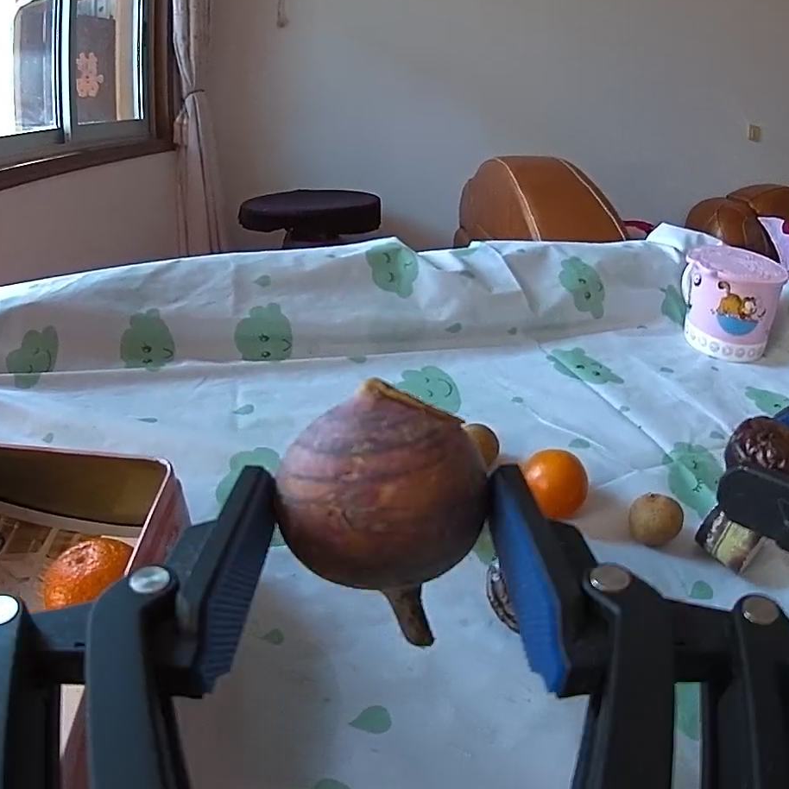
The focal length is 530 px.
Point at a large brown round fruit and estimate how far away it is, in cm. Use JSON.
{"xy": [383, 483], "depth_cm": 10.1}
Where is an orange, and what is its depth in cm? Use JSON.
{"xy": [556, 476], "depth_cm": 23.0}
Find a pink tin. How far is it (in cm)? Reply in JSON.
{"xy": [733, 288], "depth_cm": 37.2}
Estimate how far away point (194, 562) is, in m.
0.082
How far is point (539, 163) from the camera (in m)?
1.482
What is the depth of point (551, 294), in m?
0.448
